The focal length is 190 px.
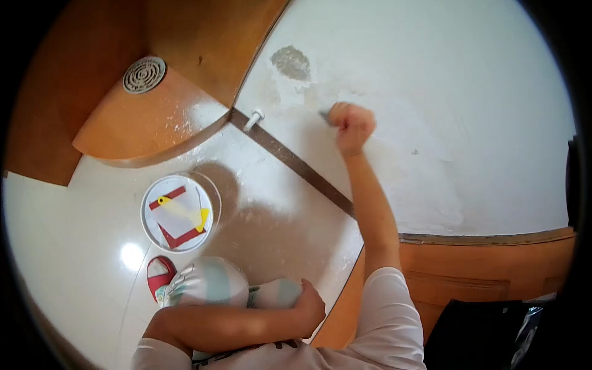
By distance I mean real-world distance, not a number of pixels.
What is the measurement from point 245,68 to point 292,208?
49.4 cm

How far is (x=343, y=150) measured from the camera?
0.927ft

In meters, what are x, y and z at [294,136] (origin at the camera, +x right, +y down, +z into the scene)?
(0.007, -0.132, 0.505)

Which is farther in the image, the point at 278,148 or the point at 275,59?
the point at 278,148

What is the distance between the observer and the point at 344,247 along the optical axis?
78.6cm

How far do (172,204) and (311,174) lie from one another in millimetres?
455

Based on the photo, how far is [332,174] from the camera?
590 millimetres

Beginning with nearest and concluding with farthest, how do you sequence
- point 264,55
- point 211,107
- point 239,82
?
point 264,55 < point 239,82 < point 211,107

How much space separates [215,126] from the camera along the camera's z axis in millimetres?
562

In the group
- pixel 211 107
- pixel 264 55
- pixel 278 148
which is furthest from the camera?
pixel 278 148

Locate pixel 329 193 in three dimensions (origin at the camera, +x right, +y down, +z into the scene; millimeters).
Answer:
(140, 33, 714)

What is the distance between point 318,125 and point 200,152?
379 mm

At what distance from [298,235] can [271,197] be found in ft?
0.580

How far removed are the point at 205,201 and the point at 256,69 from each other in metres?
0.308

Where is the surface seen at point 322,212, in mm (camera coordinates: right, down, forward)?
(122, 113, 755)

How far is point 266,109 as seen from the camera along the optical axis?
0.457 meters

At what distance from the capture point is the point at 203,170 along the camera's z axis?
55.1 cm

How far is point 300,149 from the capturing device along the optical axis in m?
0.554

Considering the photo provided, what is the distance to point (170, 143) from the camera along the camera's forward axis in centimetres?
41.2

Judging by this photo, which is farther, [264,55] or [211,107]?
[211,107]

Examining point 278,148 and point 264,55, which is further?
point 278,148

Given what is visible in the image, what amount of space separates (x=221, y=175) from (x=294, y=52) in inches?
16.86

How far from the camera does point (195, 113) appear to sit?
1.478ft
